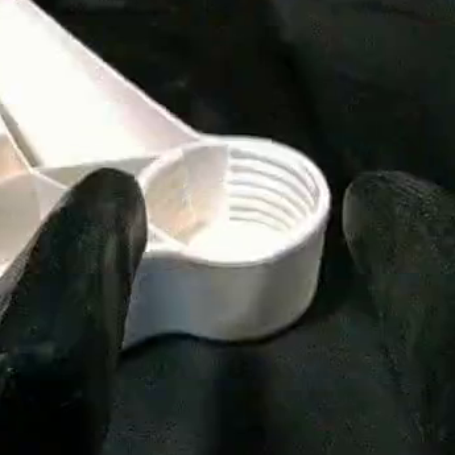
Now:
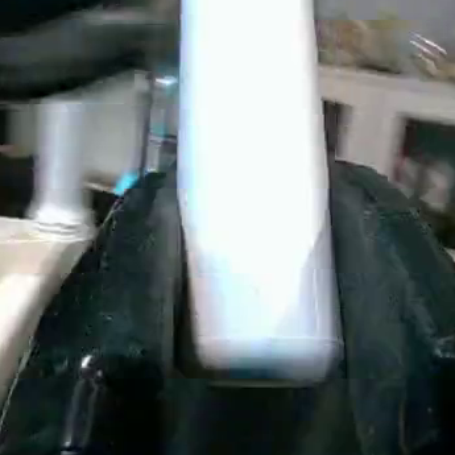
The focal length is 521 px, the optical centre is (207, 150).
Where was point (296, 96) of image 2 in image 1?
out of view
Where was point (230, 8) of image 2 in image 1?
out of view
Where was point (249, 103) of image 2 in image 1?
out of view
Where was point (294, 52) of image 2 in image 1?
out of view
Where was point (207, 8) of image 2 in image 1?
out of view
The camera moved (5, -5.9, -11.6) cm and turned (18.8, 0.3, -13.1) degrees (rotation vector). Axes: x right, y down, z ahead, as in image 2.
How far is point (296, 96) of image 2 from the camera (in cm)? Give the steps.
In image 1: out of view, so can't triangulate
Depth ≈ 10.3 cm
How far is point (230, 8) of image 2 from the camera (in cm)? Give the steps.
In image 1: out of view, so can't triangulate
Depth ≈ 10.8 cm
